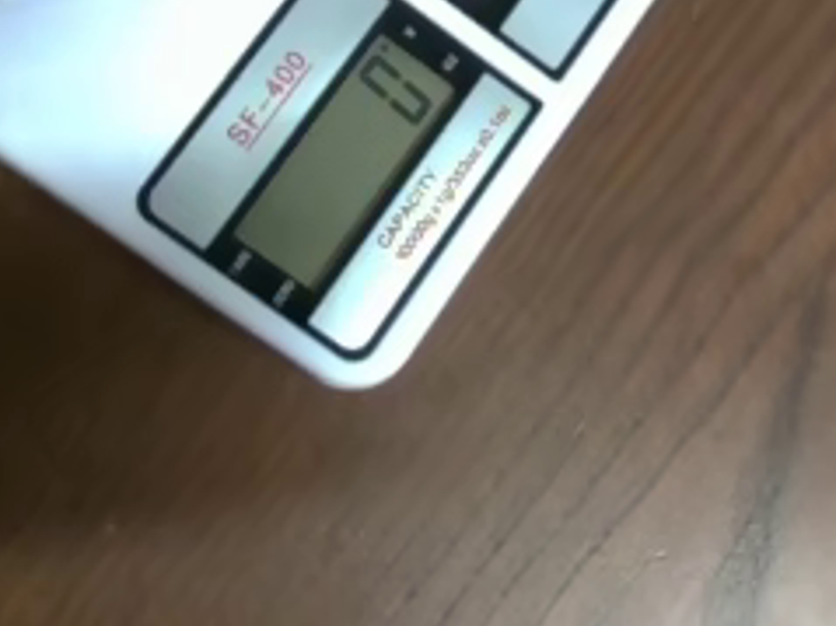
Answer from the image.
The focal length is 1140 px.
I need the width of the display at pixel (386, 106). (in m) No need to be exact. About 0.02 m, judging by the image.
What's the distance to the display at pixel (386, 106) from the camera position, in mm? Roughly 235 mm.
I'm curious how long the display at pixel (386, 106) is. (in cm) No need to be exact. I'd say 5 cm.
